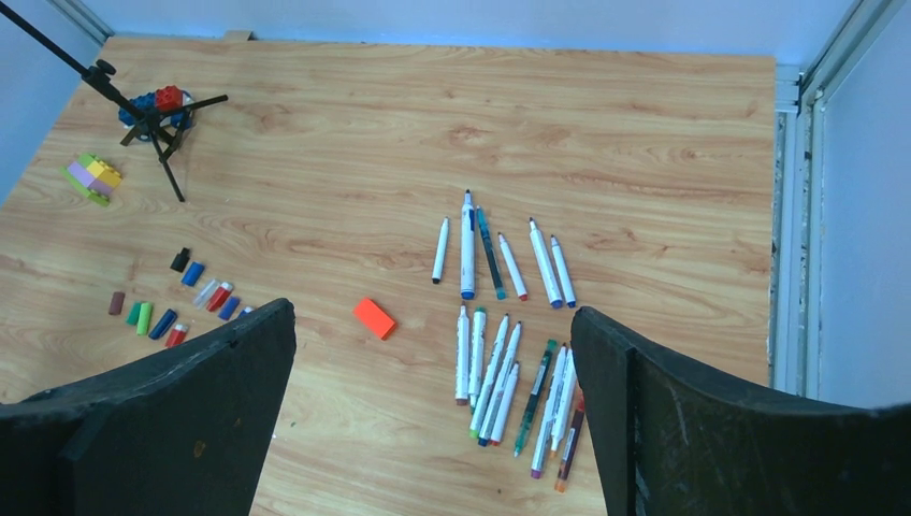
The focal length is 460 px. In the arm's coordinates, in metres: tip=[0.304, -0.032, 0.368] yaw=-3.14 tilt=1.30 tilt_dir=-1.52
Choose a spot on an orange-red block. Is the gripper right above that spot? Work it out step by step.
Orange-red block: pixel (377, 321)
Where the gripper would land: (508, 414)
Error right in the picture ≈ -0.141 m
Error up in the picture ≈ 0.101 m
Picture right, in the arm's axes = (cos(yaw), sin(yaw)) = (cos(-3.14), sin(-3.14)) = (-1.000, -0.002)
Picture up, in the arm's axes = (-sin(yaw), cos(yaw)) = (0.002, -1.000)
Move = error right · picture right + error up · picture up = -0.141 · (-1.000, -0.002) + 0.101 · (0.002, -1.000) = (0.141, -0.101) m
New position = tip + move = (0.304, -0.032) + (0.141, -0.101) = (0.445, -0.133) m
Length of the move = √(0.141² + (-0.101)²) = 0.173 m
Lined up (within 0.02 m)? 0.173 ≥ 0.02, so no
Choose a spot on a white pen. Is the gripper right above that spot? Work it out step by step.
White pen: pixel (541, 257)
Where the gripper would land: (508, 414)
Error right in the picture ≈ 0.046 m
Error up in the picture ≈ 0.165 m
Picture right, in the arm's axes = (cos(yaw), sin(yaw)) = (cos(-3.14), sin(-3.14)) = (-1.000, -0.002)
Picture up, in the arm's axes = (-sin(yaw), cos(yaw)) = (0.002, -1.000)
Move = error right · picture right + error up · picture up = 0.046 · (-1.000, -0.002) + 0.165 · (0.002, -1.000) = (-0.046, -0.165) m
New position = tip + move = (0.304, -0.032) + (-0.046, -0.165) = (0.258, -0.197) m
Length of the move = √((-0.046)² + (-0.165)²) = 0.171 m
Lined up (within 0.02 m)? 0.171 ≥ 0.02, so no
